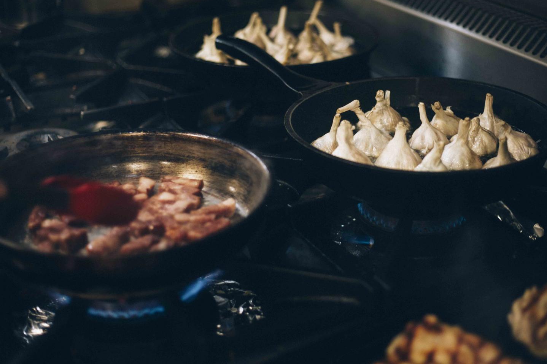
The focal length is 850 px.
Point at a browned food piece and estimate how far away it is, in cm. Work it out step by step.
Location: (59, 236)
Edge pixels: (34, 234), (87, 239)
Size in the image = √((87 − 34)² + (239 − 234)²) = 53 px
Real size ≈ 4.9 cm
Distance from the camera = focal length × real size / size in the image = 850 × 4.9 / 53 = 78.6 cm
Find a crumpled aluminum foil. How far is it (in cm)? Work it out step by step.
Location: (235, 306)
Edge pixels: (220, 281), (244, 325)
Size in the image = √((244 − 220)² + (325 − 281)²) = 50 px
Real size ≈ 4.8 cm
Distance from the camera = focal length × real size / size in the image = 850 × 4.8 / 50 = 81.6 cm
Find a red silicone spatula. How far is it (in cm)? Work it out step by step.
Location: (94, 200)
Edge pixels: (42, 183), (135, 215)
Size in the image = √((135 − 42)² + (215 − 183)²) = 98 px
Real size ≈ 8.8 cm
Distance from the camera = focal length × real size / size in the image = 850 × 8.8 / 98 = 76.3 cm
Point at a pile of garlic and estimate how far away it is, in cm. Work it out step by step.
Location: (424, 140)
Edge pixels: (315, 140), (535, 144)
Size in the image = √((535 − 315)² + (144 − 140)²) = 220 px
Real size ≈ 23.6 cm
Distance from the camera = focal length × real size / size in the image = 850 × 23.6 / 220 = 91.2 cm
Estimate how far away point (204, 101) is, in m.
1.17
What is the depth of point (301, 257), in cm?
86.6
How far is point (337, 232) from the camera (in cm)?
90.9
